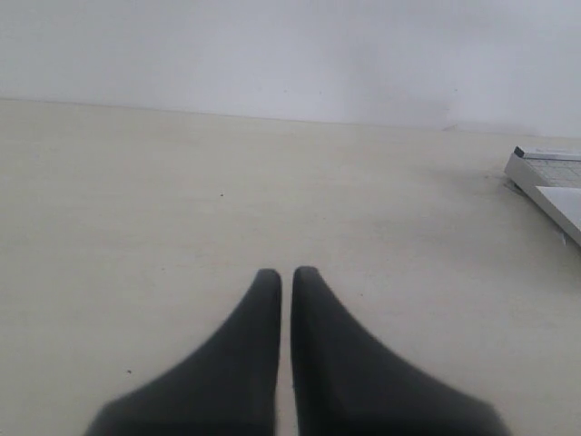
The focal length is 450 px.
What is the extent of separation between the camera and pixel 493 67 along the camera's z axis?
0.663 m

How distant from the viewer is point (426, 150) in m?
0.645

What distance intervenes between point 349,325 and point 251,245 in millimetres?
337

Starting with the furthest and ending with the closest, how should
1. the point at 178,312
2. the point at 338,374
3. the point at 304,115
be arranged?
1. the point at 304,115
2. the point at 178,312
3. the point at 338,374

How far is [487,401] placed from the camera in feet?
1.009

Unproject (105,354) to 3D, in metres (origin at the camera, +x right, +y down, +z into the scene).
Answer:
(-0.124, 0.106, 0.305)

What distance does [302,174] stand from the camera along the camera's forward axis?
545 millimetres

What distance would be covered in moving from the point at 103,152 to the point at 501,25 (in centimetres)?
55.7

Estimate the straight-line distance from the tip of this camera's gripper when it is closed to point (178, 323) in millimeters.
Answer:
238

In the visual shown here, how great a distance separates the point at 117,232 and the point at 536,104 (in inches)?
25.34

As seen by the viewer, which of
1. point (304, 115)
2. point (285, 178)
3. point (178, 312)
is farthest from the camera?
point (304, 115)

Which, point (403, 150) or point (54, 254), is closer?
point (54, 254)

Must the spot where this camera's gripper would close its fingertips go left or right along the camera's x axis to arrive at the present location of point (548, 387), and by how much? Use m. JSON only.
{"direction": "right", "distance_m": 0.184}

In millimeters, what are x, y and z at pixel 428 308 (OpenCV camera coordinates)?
(117, 93, 376)

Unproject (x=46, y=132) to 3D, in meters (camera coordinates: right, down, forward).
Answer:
(-0.302, -0.082, 0.563)

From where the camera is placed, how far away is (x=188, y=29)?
1.937 ft

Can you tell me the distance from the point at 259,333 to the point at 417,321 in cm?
31.2

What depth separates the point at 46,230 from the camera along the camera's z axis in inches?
15.97

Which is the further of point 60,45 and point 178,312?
point 60,45

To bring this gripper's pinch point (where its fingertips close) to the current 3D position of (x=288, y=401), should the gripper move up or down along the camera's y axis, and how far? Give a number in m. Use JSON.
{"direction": "down", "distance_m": 0.099}

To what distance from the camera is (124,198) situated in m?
0.461

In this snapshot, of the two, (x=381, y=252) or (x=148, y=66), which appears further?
(x=148, y=66)

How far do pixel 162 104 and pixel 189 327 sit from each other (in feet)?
1.339

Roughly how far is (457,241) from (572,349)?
140 mm

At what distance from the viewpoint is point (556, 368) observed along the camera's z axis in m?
0.339

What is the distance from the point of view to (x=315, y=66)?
0.637 meters

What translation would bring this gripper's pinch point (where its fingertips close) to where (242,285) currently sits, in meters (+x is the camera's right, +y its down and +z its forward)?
(-0.040, 0.041, 0.254)
